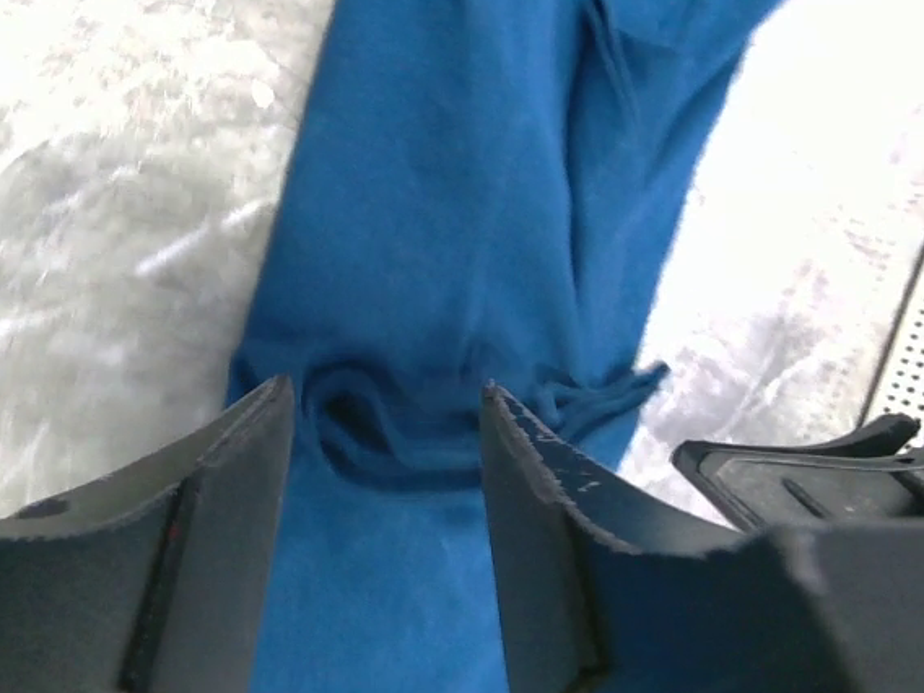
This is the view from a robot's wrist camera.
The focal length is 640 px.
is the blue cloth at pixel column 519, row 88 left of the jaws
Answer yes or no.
no

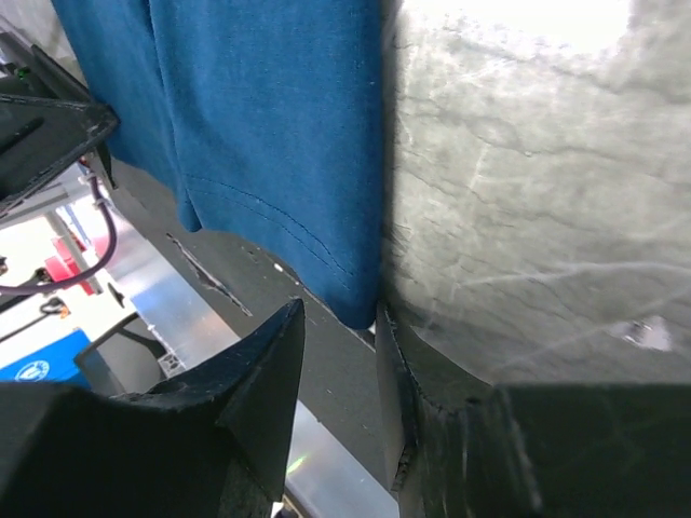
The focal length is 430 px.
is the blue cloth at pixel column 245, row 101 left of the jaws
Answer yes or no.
yes

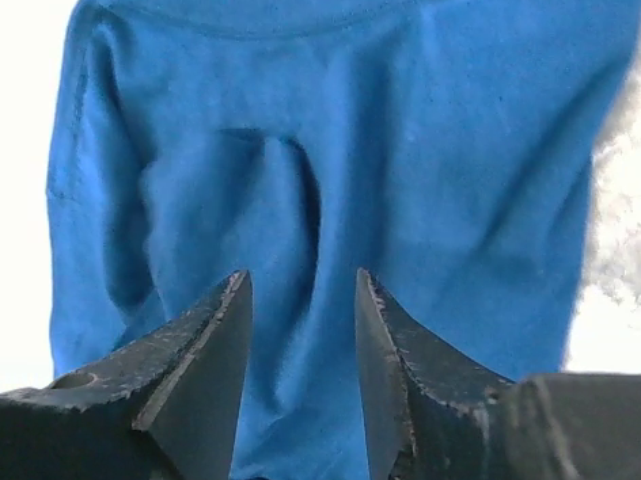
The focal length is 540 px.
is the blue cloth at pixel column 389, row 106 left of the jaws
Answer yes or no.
no

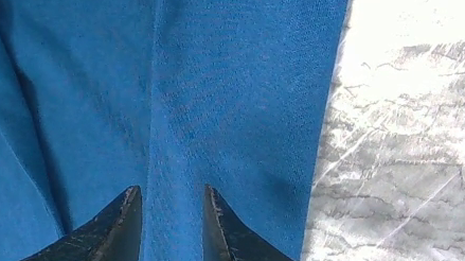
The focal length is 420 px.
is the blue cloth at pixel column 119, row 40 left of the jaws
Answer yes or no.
yes

